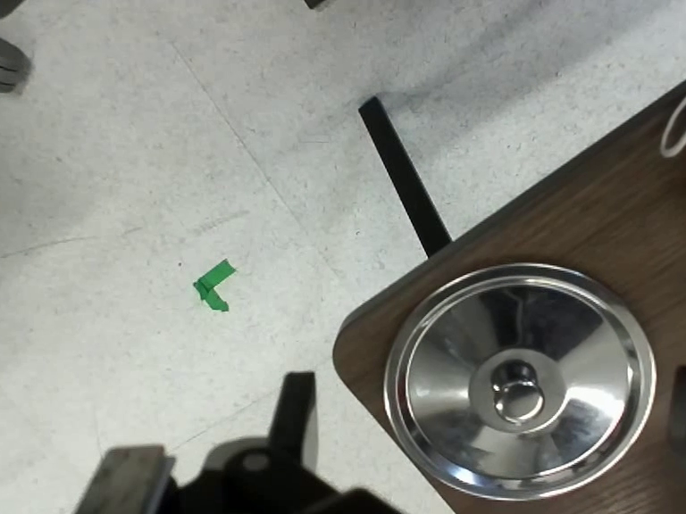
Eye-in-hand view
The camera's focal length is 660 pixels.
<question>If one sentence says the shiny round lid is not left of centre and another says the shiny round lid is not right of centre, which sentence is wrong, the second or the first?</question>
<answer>The second.</answer>
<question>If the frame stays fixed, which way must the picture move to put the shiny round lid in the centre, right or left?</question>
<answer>Left.</answer>
